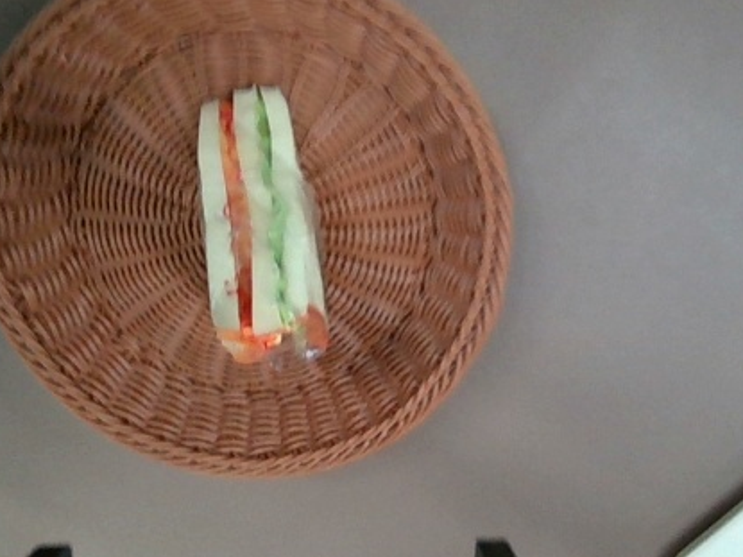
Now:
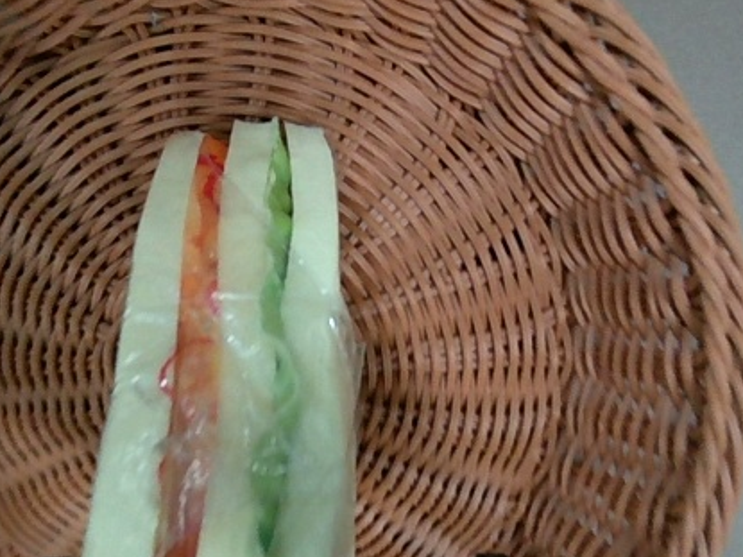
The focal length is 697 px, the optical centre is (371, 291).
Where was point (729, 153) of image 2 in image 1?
[503, 64]
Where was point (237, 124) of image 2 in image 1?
[235, 92]
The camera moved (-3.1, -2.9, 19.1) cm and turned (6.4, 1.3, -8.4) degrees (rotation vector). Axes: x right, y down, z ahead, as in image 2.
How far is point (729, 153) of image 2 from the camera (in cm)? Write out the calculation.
Match in image 1: (503, 64)
Lens distortion: small
Corrected for the turn = (503, 64) rotated by (-6.4, -1.3, 8.4) degrees = (508, 168)
Shift in x = 508 - 729 = -221 px
Pixels from centre = 508 - 371 = 137 px
Depth = (focal length * move right - pixels from centre * move ahead) / shift = (697 * (-3.1) - 137 * 19.1) / (-221) = (-2160.7 - 2616.7) / (-221) = -4777.4 / (-221) = 21.6 cm
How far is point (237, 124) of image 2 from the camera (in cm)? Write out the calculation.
Match in image 1: (235, 92)
Lens distortion: small
Corrected for the turn = (235, 92) rotated by (-6.4, -1.3, 8.4) degrees = (247, 155)
Shift in y = 155 - 124 = 31 px
Pixels from centre = 155 - 291 = -136 px
Depth = (focal length * move down - pixels from centre * move ahead) / shift = (697 * (-2.9) - (-136) * 19.1) / 31 = (-2021.3 - (-2597.6)) / 31 = 576.3 / 31 = 18.6 cm
